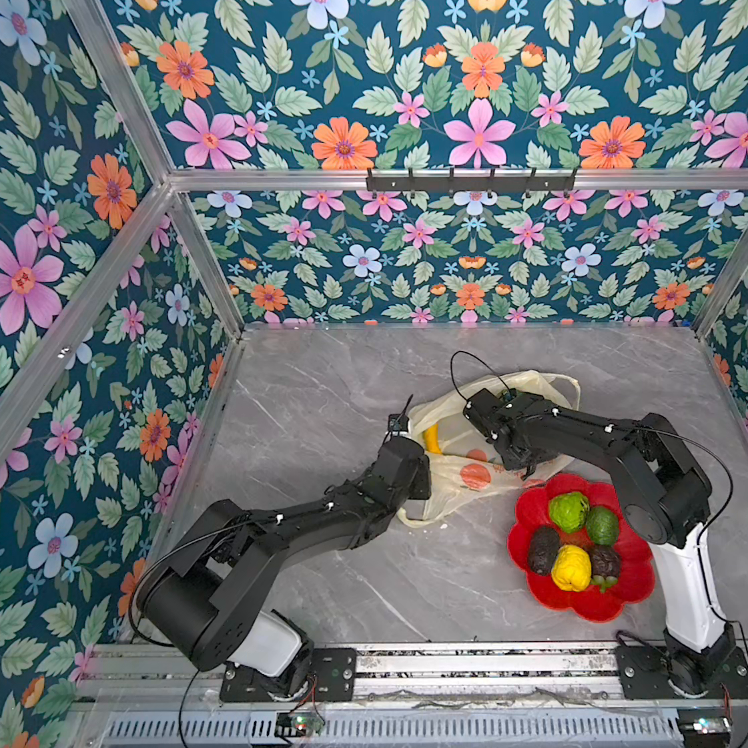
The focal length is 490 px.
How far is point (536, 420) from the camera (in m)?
0.699
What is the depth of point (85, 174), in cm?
77.0
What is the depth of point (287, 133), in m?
0.890
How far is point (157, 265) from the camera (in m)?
0.958
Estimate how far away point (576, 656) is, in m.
0.778
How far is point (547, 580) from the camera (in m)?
0.821
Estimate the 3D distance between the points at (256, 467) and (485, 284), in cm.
65.3
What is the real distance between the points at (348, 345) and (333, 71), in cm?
58.6
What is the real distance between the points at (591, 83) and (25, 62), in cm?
83.3
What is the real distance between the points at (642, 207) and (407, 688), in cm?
99.0
